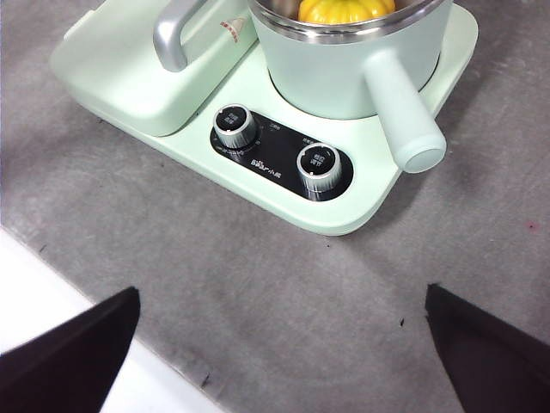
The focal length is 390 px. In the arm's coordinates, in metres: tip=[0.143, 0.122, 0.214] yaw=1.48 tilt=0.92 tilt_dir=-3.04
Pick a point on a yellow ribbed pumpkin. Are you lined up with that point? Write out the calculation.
Yellow ribbed pumpkin: pixel (323, 15)
Where the gripper would land if it went straight down: (343, 375)
Offset right in the image ≈ 0.013 m, ignoring height (the point only appears left of the landing spot because of the viewpoint)
Offset up in the image ≈ 0.257 m
Image right, in the arm's axes = (cos(yaw), sin(yaw)) = (cos(1.48), sin(1.48)) = (0.091, 0.996)
Image up, in the arm's axes = (-sin(yaw), cos(yaw)) = (-0.996, 0.091)
Move = offset right * image right + offset up * image up = 0.013 * (0.091, 0.996) + 0.257 * (-0.996, 0.091) = (-0.255, 0.036) m
Goal = tip + move = (0.143, 0.122) + (-0.255, 0.036) = (-0.112, 0.158) m
Distance to move = sqrt((-0.255)^2 + 0.036^2) = 0.258 m
Lined up (within 0.02 m)? 0.258 >= 0.02, so no
